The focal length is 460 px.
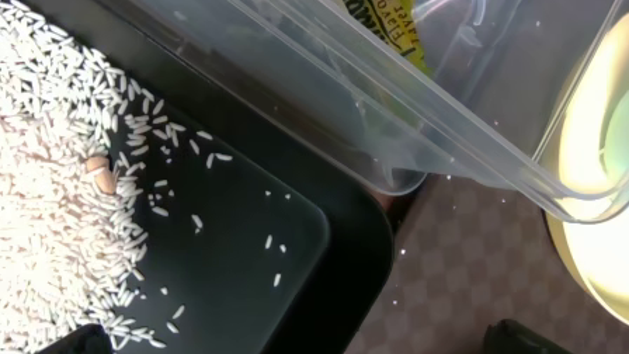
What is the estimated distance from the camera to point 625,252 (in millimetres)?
268

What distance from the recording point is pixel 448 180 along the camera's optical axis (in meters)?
0.230

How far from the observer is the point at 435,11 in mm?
223

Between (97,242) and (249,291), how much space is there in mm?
66

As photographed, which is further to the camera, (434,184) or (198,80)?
(434,184)

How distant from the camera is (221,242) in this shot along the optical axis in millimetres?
192

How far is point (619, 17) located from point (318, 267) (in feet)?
0.712

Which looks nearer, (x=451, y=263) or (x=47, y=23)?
(x=47, y=23)

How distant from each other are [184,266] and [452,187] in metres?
0.134

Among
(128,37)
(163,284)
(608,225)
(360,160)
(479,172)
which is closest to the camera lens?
(479,172)

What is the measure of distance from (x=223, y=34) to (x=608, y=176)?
22.5 cm

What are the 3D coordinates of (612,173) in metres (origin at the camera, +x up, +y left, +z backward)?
(0.002, -0.165, -0.258)

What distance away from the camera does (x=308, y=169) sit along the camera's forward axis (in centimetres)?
18.6

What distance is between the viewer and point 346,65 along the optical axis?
0.352ft

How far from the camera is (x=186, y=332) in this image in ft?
0.618

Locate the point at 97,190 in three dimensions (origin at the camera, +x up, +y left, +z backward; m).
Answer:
(-0.005, 0.084, -0.174)

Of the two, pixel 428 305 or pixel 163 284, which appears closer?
pixel 163 284

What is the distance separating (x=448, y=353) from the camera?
0.234 meters

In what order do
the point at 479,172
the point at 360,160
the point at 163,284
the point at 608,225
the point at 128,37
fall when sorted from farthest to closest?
the point at 608,225 > the point at 360,160 > the point at 163,284 > the point at 128,37 > the point at 479,172

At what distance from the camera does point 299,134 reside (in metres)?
0.195

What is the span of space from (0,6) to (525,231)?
10.22 inches

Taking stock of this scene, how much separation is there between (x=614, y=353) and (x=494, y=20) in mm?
208

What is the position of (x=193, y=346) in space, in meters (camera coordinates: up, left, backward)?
(-0.072, 0.052, -0.190)
